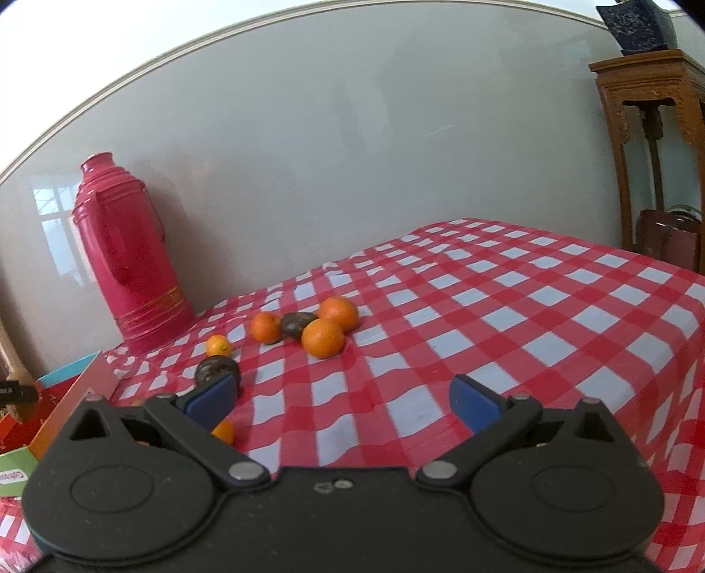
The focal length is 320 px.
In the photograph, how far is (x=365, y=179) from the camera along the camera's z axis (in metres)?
0.622

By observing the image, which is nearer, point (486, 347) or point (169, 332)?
point (486, 347)

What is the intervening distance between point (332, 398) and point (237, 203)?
480mm

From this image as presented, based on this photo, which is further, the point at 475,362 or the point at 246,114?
the point at 246,114

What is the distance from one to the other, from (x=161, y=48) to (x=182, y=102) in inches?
6.72

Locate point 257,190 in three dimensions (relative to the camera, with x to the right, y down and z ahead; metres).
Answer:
(-0.168, -0.210, 0.596)

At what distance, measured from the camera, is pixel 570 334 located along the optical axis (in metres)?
0.210

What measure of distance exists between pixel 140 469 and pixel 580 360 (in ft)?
0.793

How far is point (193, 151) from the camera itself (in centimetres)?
55.1

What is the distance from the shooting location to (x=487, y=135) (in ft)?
2.063

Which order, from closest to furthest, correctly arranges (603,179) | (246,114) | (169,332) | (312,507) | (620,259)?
(312,507), (620,259), (169,332), (246,114), (603,179)

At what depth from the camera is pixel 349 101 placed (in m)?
0.570

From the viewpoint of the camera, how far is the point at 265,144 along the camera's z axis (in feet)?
1.878

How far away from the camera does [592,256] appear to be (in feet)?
0.991

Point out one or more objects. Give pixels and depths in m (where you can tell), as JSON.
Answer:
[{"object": "tall red thermos", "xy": [128, 260], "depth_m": 0.449}, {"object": "wooden cabinet", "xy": [651, 146]}, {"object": "small orange", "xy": [223, 431]}, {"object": "dark fruit", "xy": [296, 324]}]

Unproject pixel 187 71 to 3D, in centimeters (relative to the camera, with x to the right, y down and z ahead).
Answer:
(-32.2, -46.6, 49.5)

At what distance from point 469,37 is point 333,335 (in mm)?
762

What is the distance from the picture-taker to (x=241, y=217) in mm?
606
